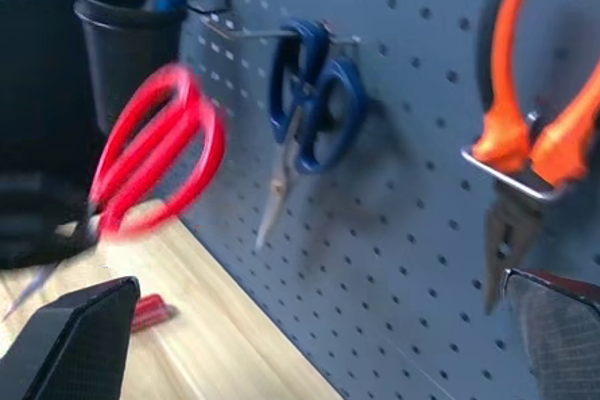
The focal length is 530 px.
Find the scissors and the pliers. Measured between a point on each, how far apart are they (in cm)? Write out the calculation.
Scissors: at (132, 166), depth ~ 26.3 cm
Pliers: at (552, 162), depth ~ 20.2 cm
Offset in the image plane ~ 17.7 cm
Depth offset = 26.3 - 20.2 = 6.1 cm
Total distance = sqrt(offset in the image plane**2 + depth offset**2) = sqrt(17.7**2 + 6.1**2) = 18.7 cm
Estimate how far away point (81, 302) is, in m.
0.084
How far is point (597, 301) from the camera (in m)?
0.080
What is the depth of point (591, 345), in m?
0.079
